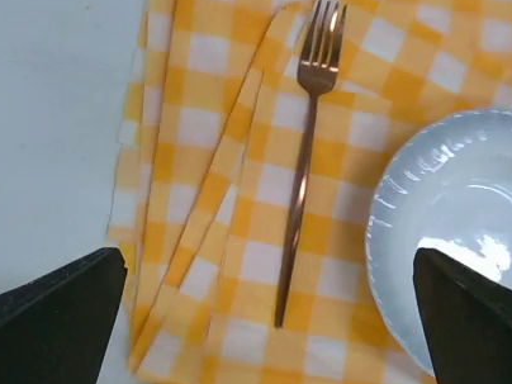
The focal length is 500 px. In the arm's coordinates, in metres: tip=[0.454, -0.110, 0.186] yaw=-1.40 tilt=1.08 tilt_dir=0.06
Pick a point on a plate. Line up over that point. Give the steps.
Plate: at (492, 188)
Spot straight below the gripper: (236, 275)
Gap right in the picture ≈ 0.173 m
Gap up in the picture ≈ 0.057 m
Picture right, in the arm's axes = (cos(yaw), sin(yaw)) = (cos(-1.40), sin(-1.40)) = (0.170, -0.985)
Picture up, in the arm's axes = (-sin(yaw), cos(yaw)) = (0.985, 0.170)
Move = gap right · picture right + gap up · picture up = 0.173 · (0.170, -0.985) + 0.057 · (0.985, 0.170) = (0.086, -0.161) m
Target = tip + move = (0.454, -0.110) + (0.086, -0.161) = (0.540, -0.271) m
Length of the move = √(0.086² + (-0.161)²) = 0.183 m
Lined up already (within 0.02 m)? 0.183 ≥ 0.02, so no
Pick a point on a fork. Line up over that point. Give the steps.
Fork: at (318, 67)
Spot straight below the gripper: (236, 275)
Gap right in the picture ≈ 0.053 m
Gap up in the picture ≈ 0.136 m
Picture right, in the arm's axes = (cos(yaw), sin(yaw)) = (cos(-1.40), sin(-1.40)) = (0.170, -0.985)
Picture up, in the arm's axes = (-sin(yaw), cos(yaw)) = (0.985, 0.170)
Move = gap right · picture right + gap up · picture up = 0.053 · (0.170, -0.985) + 0.136 · (0.985, 0.170) = (0.143, -0.029) m
Target = tip + move = (0.454, -0.110) + (0.143, -0.029) = (0.597, -0.139) m
Length of the move = √(0.143² + (-0.029)²) = 0.146 m
Lined up already (within 0.02 m)? 0.146 ≥ 0.02, so no
